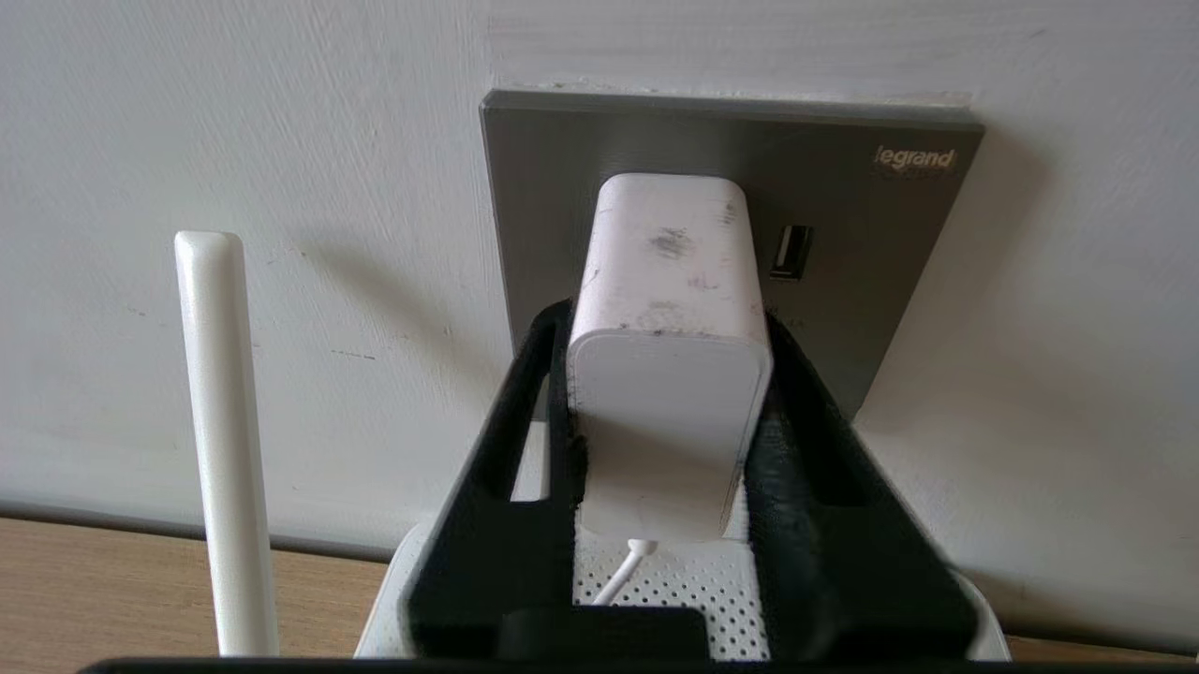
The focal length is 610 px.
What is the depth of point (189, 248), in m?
0.14
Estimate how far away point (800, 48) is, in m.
0.12
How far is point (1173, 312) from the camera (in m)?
0.16
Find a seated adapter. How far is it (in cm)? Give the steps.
Location: (668, 310)
Edge pixels: (567, 352), (772, 364)
Apparent size = sqrt((772 - 567)^2 + (364 - 352)^2) = 205 px
True size ≈ 3.1 cm
Depth = focal length * true size / apparent size = 610 * 3.1 / 205 = 9.2 cm
